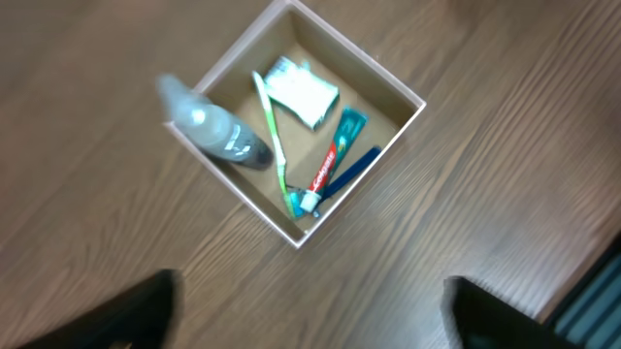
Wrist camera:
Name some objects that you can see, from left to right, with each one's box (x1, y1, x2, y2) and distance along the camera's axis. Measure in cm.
1. clear plastic bottle: [158, 75, 273, 170], 28.0 cm
2. cardboard box: [165, 0, 425, 248], 37.1 cm
3. green toothbrush: [252, 71, 295, 217], 40.1 cm
4. white plastic packet: [264, 56, 339, 131], 39.3 cm
5. red toothpaste tube: [300, 107, 368, 212], 40.1 cm
6. dark blue pen: [319, 146, 381, 204], 39.5 cm
7. black slatted object: [545, 238, 621, 349], 35.2 cm

